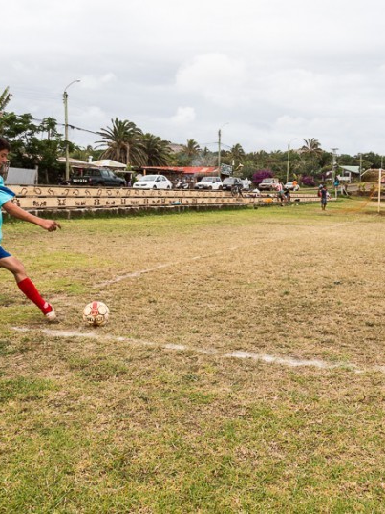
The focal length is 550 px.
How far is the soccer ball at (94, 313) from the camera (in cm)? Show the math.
Edges: (82, 312), (109, 312)
Real size ≈ 29.6 cm
Size in pixels = 109 − 82 = 27 px
Distance from the camera = focal length × real size / size in pixels = 550 × 29.6 / 27 = 603.0 cm
